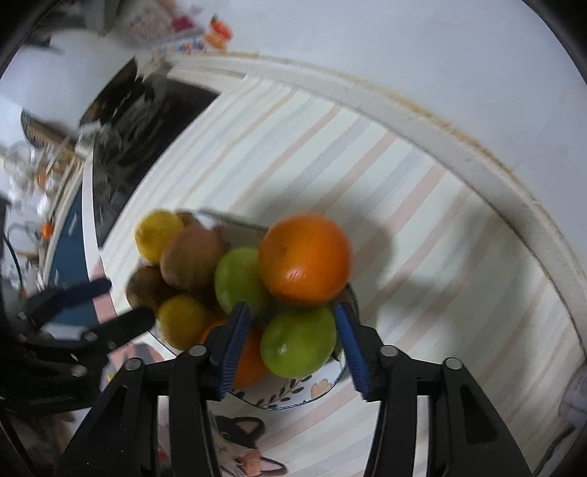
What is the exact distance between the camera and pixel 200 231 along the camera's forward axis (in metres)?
0.201

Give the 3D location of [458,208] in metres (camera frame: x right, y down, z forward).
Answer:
(0.162, -0.040, 0.175)

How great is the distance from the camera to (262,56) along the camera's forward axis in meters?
0.259

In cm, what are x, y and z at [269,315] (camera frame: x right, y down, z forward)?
(-1.7, 5.1, 17.1)

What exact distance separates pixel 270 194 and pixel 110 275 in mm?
351

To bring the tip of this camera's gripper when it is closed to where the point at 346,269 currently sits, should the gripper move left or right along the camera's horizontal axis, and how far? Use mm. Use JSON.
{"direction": "right", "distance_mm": 32}

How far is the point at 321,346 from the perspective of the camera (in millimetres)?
141

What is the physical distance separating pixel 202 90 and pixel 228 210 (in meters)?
0.324

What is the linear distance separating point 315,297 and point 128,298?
0.201 m

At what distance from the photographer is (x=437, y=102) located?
139 mm

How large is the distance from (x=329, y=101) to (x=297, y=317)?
26.4 cm

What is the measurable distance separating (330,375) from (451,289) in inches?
5.09

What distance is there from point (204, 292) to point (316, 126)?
22.5 cm

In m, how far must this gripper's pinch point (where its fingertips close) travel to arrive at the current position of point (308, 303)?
0.016

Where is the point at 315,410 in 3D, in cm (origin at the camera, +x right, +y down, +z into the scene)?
(2.3, 15.5, 17.7)

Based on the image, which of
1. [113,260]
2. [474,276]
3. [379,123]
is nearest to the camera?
[474,276]

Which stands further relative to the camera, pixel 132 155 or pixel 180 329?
pixel 132 155

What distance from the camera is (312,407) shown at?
0.586ft

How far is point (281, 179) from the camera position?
24.3 cm

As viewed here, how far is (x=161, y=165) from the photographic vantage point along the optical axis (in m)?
0.335

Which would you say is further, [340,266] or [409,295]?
[409,295]

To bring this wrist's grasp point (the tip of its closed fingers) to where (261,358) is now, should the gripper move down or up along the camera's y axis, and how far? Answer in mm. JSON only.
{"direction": "down", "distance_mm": 49}

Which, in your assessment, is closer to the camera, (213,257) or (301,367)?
(301,367)

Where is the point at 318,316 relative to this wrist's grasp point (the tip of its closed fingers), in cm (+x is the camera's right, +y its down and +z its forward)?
(1.7, 0.9, 2.0)

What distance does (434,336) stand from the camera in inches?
6.30

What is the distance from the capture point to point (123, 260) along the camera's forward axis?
1.041ft

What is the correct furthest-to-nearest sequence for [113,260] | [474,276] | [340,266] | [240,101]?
[113,260], [240,101], [474,276], [340,266]
